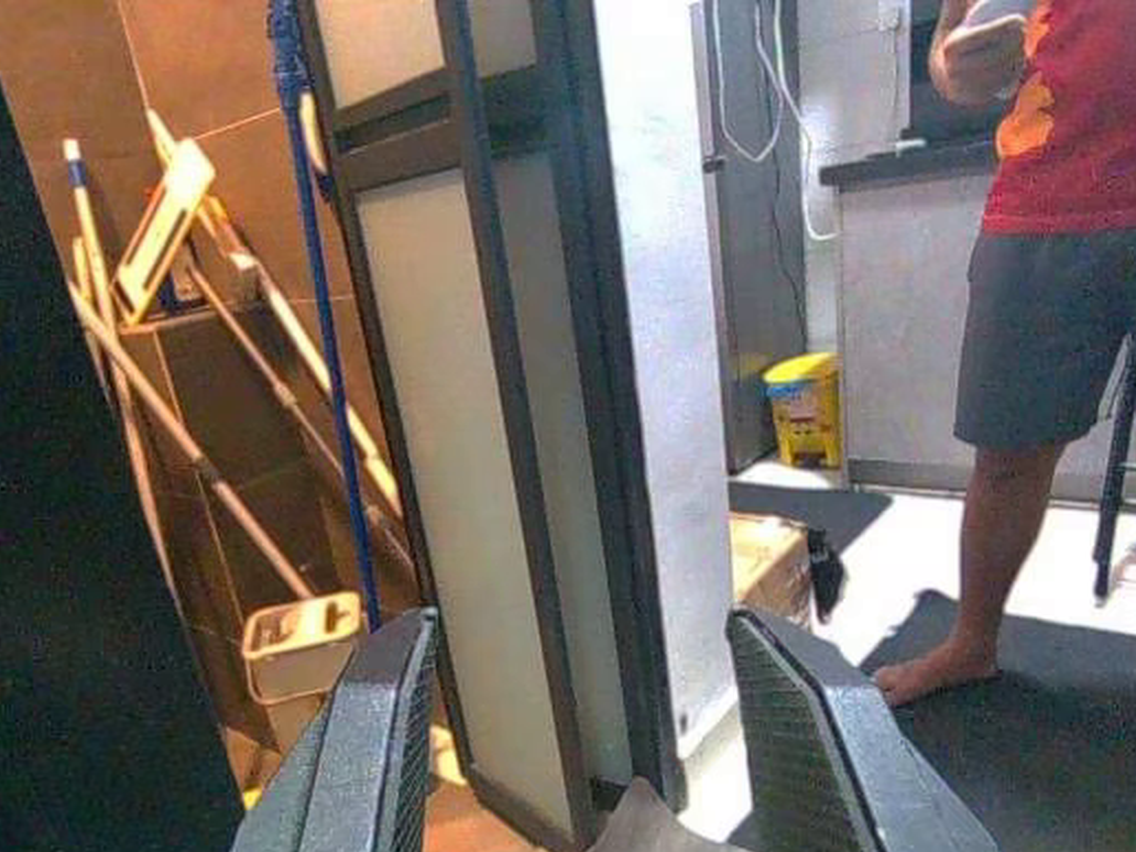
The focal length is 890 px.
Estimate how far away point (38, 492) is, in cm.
38.5
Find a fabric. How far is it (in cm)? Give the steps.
Location: (1055, 298)
Edge pixels: (1075, 236), (1075, 437)
Apparent size = 437 - 236 = 201 px
Actual size ≈ 24.8 cm
Distance from the camera = focal length × actual size / apparent size = 890 × 24.8 / 201 = 109.8 cm
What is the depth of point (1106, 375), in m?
1.10
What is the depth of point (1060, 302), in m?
1.06
